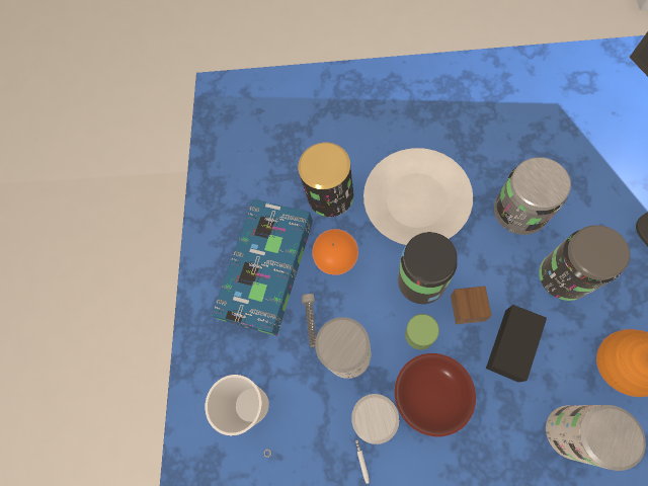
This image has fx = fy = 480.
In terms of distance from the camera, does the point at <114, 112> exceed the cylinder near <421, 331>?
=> yes
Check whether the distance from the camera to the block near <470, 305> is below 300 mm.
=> no
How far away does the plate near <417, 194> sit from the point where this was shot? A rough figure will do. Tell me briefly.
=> The depth at the plate near <417, 194> is 756 mm.
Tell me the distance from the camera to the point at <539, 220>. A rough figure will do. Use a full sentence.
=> The image puts the point at <539, 220> at a depth of 660 mm.
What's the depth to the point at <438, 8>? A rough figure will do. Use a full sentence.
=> In camera coordinates, the point at <438, 8> has a depth of 1993 mm.
